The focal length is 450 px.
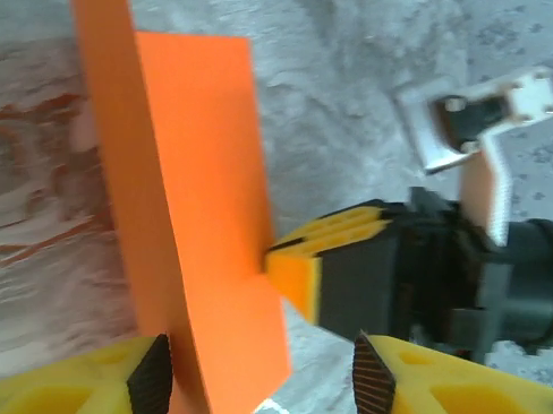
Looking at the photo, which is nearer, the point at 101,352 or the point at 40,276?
the point at 101,352

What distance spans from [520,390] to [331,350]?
9.77 inches

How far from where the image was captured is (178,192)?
179mm

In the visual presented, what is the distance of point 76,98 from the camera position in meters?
0.15

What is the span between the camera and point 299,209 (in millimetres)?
266

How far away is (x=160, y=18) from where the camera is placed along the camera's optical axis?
175 millimetres

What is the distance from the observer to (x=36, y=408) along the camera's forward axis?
0.07m

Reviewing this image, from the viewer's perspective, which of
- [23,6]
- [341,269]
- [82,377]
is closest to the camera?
[82,377]

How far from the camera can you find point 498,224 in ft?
0.63

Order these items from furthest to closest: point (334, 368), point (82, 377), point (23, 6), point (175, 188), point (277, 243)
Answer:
point (334, 368), point (277, 243), point (175, 188), point (23, 6), point (82, 377)

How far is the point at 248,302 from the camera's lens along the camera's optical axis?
225 mm

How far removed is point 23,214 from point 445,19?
0.52m

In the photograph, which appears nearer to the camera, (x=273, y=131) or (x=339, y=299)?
(x=339, y=299)

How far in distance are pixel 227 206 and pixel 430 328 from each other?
107mm

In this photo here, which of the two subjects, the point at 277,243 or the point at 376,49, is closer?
the point at 277,243

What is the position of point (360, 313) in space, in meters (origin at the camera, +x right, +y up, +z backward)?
(0.038, -0.049, -0.207)

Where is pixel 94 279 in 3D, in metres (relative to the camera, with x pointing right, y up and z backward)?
(-0.065, -0.026, -0.155)

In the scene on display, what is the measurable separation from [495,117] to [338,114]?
0.449 feet

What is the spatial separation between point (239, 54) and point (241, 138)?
0.133 feet

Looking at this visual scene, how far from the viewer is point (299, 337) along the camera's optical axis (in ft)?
0.89

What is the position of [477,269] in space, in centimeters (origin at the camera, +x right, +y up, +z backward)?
(7.8, -2.4, -17.7)

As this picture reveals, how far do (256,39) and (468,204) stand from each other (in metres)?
0.13

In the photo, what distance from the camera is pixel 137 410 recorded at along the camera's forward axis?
72mm
